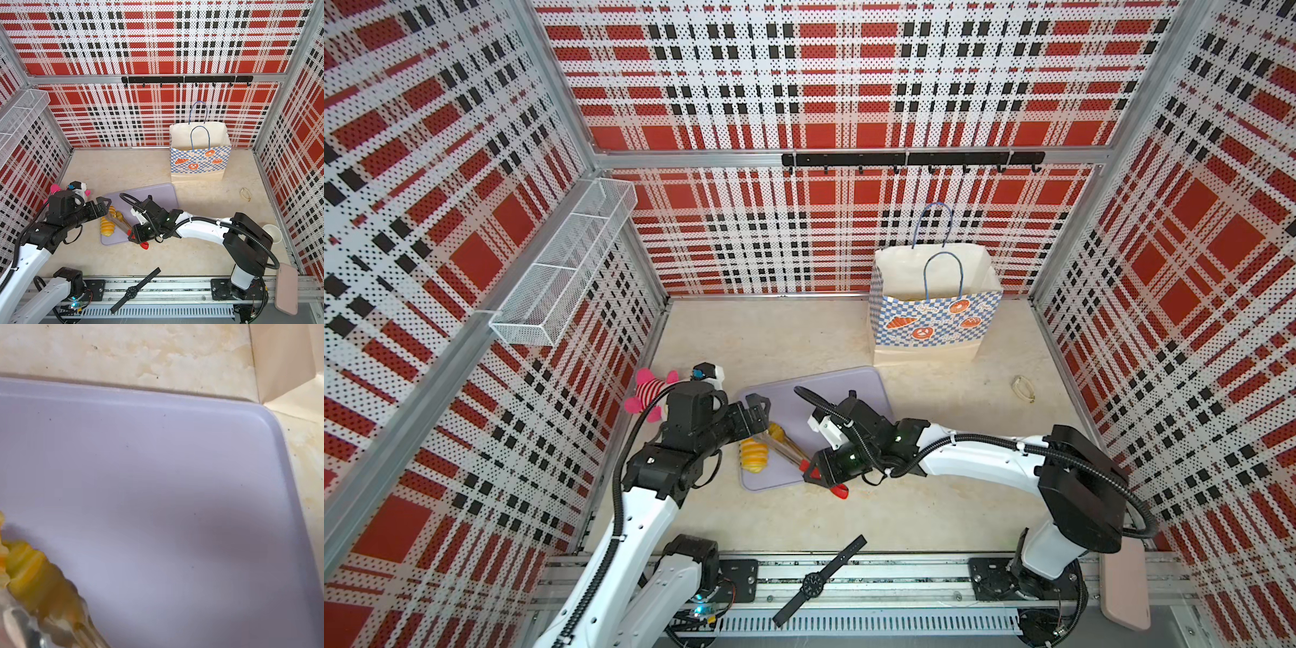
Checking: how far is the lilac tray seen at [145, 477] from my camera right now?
About 0.343m.
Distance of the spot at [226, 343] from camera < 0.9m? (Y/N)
Y.
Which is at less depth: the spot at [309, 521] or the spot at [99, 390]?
The spot at [99, 390].
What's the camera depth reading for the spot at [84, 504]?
About 0.303m.
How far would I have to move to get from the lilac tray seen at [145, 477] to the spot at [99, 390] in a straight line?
About 0.080m.
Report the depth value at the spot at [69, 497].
About 0.297m.
